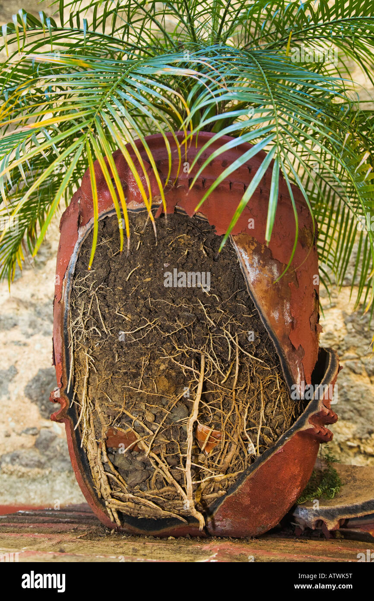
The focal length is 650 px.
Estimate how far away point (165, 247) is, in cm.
65.2
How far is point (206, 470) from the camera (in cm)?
64.1
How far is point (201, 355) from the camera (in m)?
0.645
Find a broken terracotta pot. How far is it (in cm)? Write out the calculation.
Location: (270, 304)
Opposite edges: (180, 135), (255, 532)
Span in pixels = √((255 - 180)² + (532 - 135)²) = 404 px
Physical span ≈ 41.0 cm
Depth = focal length × physical span / span in pixels = 650 × 41.0 / 404 = 66.0 cm
